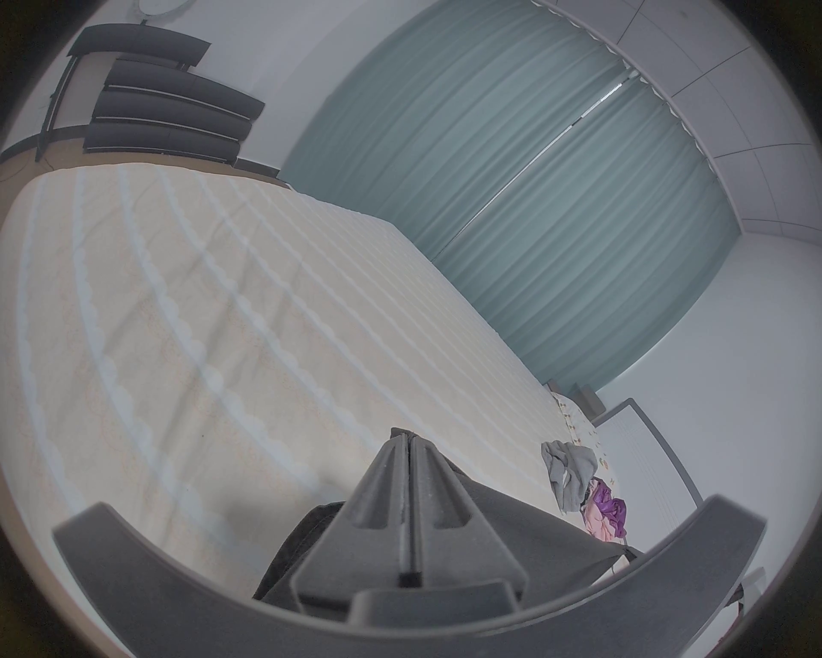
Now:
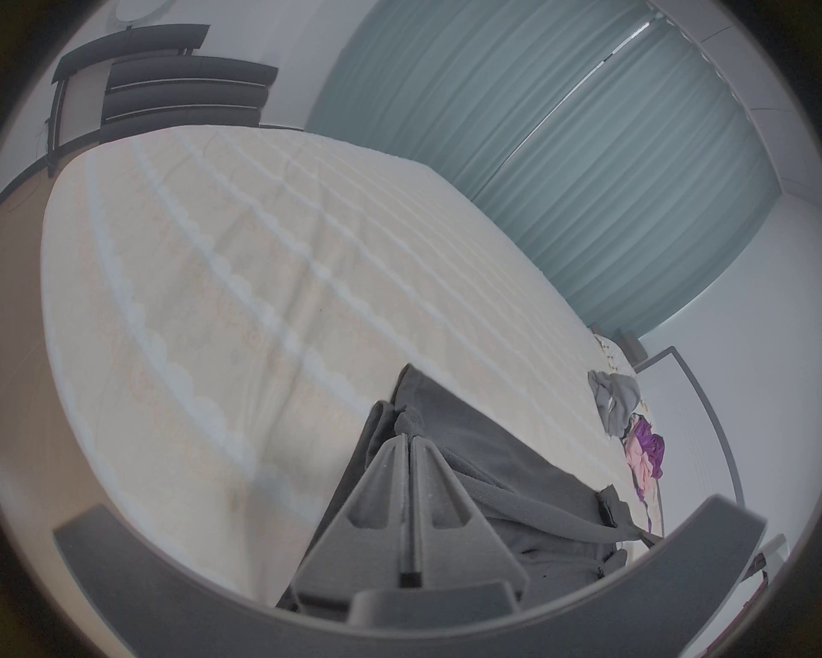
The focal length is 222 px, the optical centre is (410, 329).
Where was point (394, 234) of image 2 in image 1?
[320, 317]
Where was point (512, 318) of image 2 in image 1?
[453, 405]
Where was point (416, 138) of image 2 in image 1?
[384, 194]
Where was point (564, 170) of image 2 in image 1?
[522, 234]
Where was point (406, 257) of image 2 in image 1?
[329, 348]
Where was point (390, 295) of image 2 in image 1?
[295, 405]
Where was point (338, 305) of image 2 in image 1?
[226, 426]
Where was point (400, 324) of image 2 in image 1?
[300, 445]
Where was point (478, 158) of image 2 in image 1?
[441, 219]
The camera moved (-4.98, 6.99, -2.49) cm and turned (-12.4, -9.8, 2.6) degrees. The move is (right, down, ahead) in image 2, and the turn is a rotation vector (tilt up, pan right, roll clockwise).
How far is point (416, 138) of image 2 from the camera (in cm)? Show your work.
Match in image 1: (384, 194)
Lens distortion: too large to triangulate
Depth by eye: about 125.8 cm
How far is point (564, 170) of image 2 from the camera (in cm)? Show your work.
Match in image 1: (522, 234)
Lens distortion: too large to triangulate
Depth by eye: about 102.9 cm
